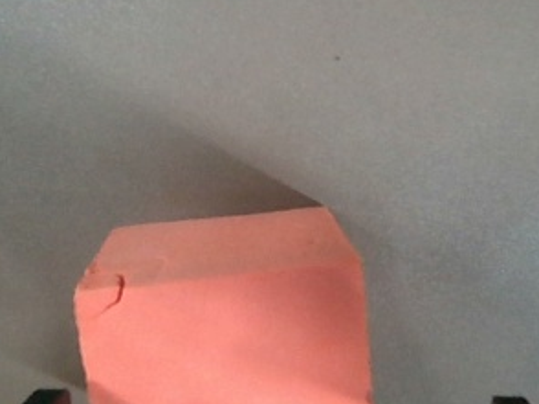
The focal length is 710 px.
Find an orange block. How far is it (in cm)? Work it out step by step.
Location: (224, 338)
Edge pixels: (89, 387), (367, 351)
Size in pixels = √((367 - 89)² + (387 - 351)²) = 280 px
Physical size ≈ 6.0 cm
Depth = focal length × physical size / size in pixels = 710 × 6.0 / 280 = 15.2 cm
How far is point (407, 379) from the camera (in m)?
0.224
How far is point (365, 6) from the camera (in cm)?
20.5
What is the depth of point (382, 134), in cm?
21.1
